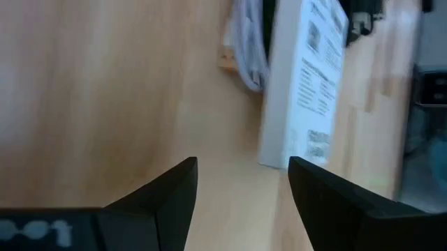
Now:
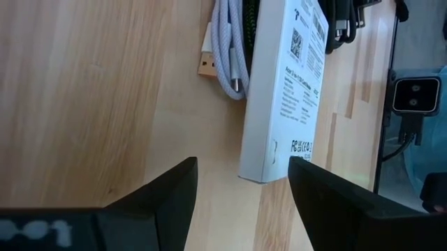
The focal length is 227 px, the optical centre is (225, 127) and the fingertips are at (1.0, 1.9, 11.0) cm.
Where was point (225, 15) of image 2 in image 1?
[245, 11]
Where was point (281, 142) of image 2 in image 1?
[299, 131]
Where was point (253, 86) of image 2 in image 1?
[271, 78]
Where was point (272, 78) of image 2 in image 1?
[290, 70]
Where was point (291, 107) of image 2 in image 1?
[308, 97]
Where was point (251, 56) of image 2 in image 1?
[269, 49]
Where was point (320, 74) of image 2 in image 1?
[338, 67]
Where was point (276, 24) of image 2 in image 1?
[294, 17]
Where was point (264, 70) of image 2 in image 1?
[282, 62]
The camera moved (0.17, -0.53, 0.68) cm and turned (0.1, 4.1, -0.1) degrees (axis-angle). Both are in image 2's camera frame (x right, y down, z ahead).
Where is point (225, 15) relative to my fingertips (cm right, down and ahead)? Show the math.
Match in image 1: (245, 11)
Lens distortion: small
With the camera's turn undone = (245, 11) rotated by (-0.1, -4.1, 0.1) degrees = (229, 12)
Parallax in x = 229 − 225 = 4 px, too small to triangulate
Depth by eye ≈ 11.4 cm
Right of the camera = (x − centre x) × depth / focal length = (225 − 225) × 11.4 / 227 = 0.0 cm
Down from the camera = (y − centre y) × depth / focal length = (15 − 127) × 11.4 / 227 = -5.6 cm
From the fingertips = (right, down, depth) − fingertips = (0.0, -5.6, 11.4) − (1.0, 1.9, 11.0) = (-1.0, -7.5, 0.4) cm
Between the fingers? no
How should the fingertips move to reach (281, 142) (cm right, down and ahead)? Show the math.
Match in image 1: (299, 131)
Lens distortion: small
With the camera's turn undone = (299, 131) rotated by (-0.1, -4.1, 0.1) degrees = (281, 131)
Parallax in y = 131 − 142 = -11 px
Pixels from centre = 131 − 127 = 4 px
Depth = (focal length × move down − pixels from centre × move ahead) / parallax = (227 × (-0.53) − 4 × 0.68) / (-11) = (-120.31 − 2.72) / (-11) = -123.03 / (-11) = 11.2 cm
Right of the camera = (x − centre x) × depth / focal length = (281 − 225) × 11.2 / 227 = 2.8 cm
Down from the camera = (y − centre y) × depth / focal length = (142 − 127) × 11.2 / 227 = 0.7 cm
From the fingertips = (right, down, depth) − fingertips = (2.8, 0.7, 11.2) − (1.0, 1.9, 11.0) = (1.8, -1.2, 0.2) cm
Between the fingers? maybe
